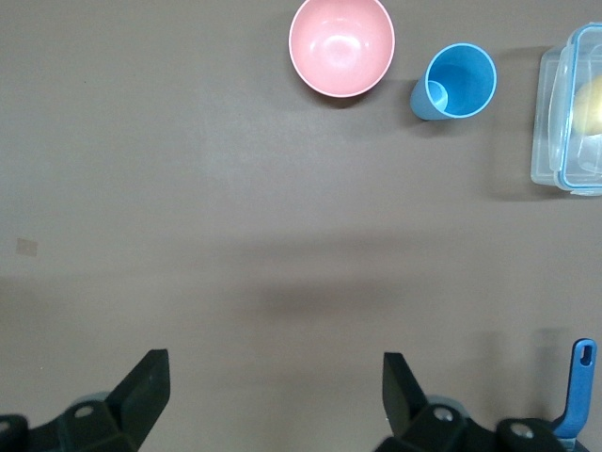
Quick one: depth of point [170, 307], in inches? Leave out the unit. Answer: 22.0
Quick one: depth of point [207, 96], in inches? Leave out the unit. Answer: 20.5
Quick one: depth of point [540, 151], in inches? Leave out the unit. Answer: 20.5
